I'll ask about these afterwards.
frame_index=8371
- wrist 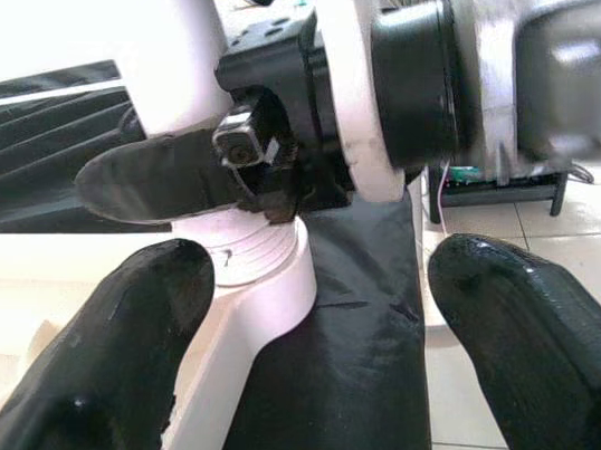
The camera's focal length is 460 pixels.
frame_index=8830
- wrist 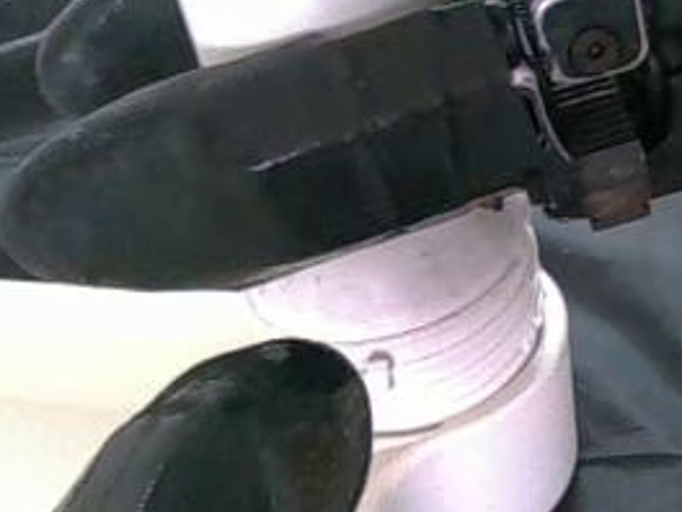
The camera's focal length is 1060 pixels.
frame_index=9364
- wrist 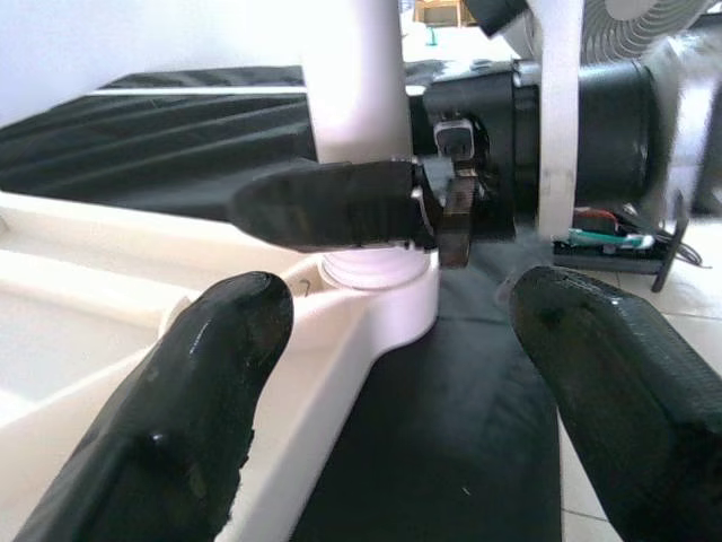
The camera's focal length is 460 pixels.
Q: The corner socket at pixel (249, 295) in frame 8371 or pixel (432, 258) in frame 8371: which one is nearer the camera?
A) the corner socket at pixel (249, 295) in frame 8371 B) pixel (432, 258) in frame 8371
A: B) pixel (432, 258) in frame 8371
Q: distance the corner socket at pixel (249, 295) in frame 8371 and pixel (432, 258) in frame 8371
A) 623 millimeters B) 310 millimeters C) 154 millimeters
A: C) 154 millimeters
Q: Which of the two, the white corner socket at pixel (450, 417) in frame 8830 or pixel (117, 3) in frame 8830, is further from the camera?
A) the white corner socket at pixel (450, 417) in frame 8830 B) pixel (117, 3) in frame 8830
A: A) the white corner socket at pixel (450, 417) in frame 8830
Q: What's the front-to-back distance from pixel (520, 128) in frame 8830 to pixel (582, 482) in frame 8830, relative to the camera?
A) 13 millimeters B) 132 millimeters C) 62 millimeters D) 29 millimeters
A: B) 132 millimeters
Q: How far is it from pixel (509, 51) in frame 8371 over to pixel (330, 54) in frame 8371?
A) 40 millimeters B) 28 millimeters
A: A) 40 millimeters
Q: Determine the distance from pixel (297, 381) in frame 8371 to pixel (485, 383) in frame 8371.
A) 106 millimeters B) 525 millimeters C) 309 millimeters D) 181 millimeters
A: D) 181 millimeters
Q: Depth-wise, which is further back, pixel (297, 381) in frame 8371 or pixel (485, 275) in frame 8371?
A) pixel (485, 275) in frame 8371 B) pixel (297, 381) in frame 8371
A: B) pixel (297, 381) in frame 8371
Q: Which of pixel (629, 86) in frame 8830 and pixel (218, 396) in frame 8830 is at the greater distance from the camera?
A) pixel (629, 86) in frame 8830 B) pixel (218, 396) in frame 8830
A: A) pixel (629, 86) in frame 8830
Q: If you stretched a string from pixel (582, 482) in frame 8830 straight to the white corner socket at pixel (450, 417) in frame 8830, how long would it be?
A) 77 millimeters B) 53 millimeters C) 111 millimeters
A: B) 53 millimeters
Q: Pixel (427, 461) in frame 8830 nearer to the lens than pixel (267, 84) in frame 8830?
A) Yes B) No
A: B) No
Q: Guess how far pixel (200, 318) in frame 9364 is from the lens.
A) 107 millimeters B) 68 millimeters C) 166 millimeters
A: B) 68 millimeters
